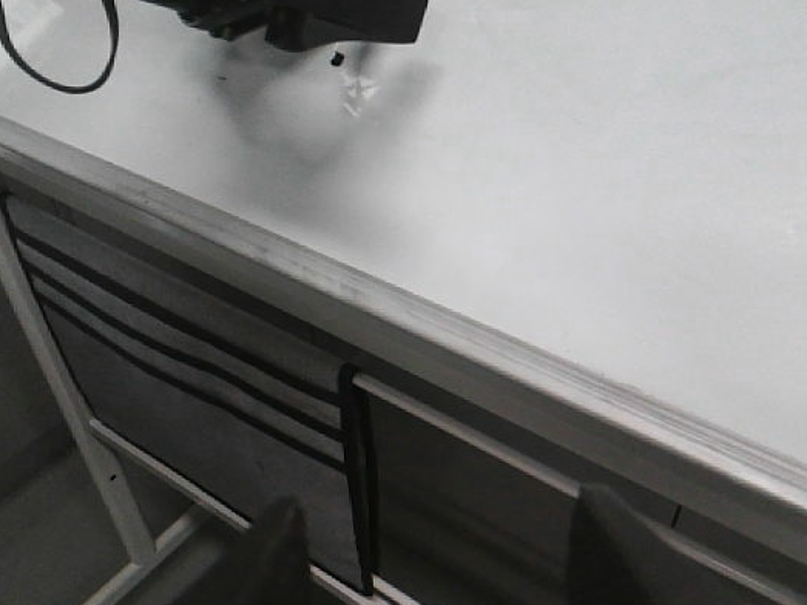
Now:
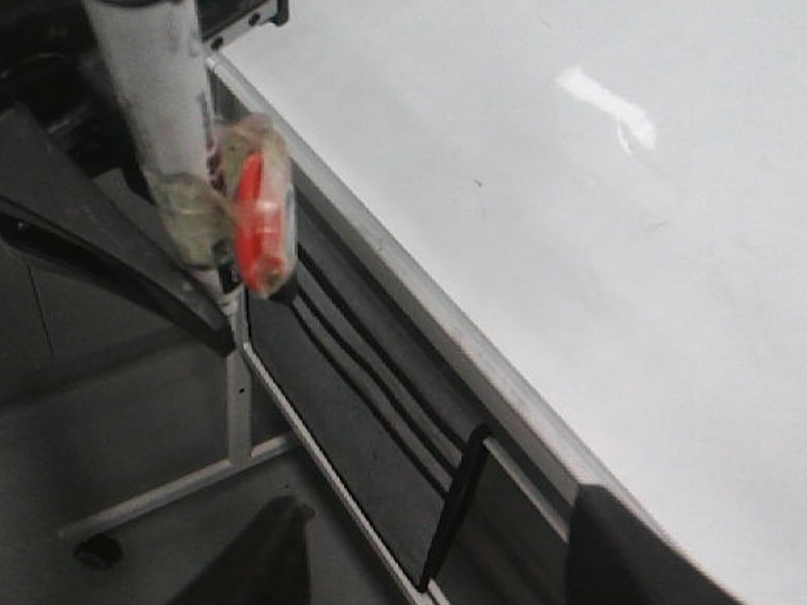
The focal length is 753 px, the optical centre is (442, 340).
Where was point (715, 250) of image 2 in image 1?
[492, 22]
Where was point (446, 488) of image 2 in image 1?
[341, 458]
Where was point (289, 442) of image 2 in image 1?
[194, 519]
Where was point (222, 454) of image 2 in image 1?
[125, 558]
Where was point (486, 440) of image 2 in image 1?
[356, 379]
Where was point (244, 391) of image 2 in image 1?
[116, 477]
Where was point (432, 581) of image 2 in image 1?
[376, 577]
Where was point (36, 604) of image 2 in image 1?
out of view
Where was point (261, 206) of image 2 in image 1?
out of view
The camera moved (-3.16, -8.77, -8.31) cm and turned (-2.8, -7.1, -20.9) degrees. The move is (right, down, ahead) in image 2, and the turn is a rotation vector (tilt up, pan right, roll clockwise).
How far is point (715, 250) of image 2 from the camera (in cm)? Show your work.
Match in image 1: (492, 22)
Lens distortion: small
With the camera's turn undone = (492, 22) rotated by (2.8, 7.1, 20.9) degrees = (710, 28)
Parallax in y = 28 − 250 = -222 px
Pixels from centre = 28 − 340 = -312 px
Depth = (focal length × move down − pixels from centre × move ahead) ÷ parallax = (753 × (-8.77) − (-312) × (-8.31)) ÷ (-222) = (-6603.81 − 2592.72) ÷ (-222) = -9196.53 ÷ (-222) = 41.4 cm
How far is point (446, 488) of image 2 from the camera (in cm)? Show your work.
Match in image 1: (341, 458)
Lens distortion: small
With the camera's turn undone = (341, 458) rotated by (2.8, 7.1, 20.9) degrees = (405, 394)
Parallax in y = 394 − 488 = -94 px
Pixels from centre = 394 − 340 = 54 px
Depth = (focal length × move down − pixels from centre × move ahead) ÷ parallax = (753 × (-8.77) − 54 × (-8.31)) ÷ (-94) = (-6603.81 − (-448.74)) ÷ (-94) = -6155.07 ÷ (-94) = 65.5 cm
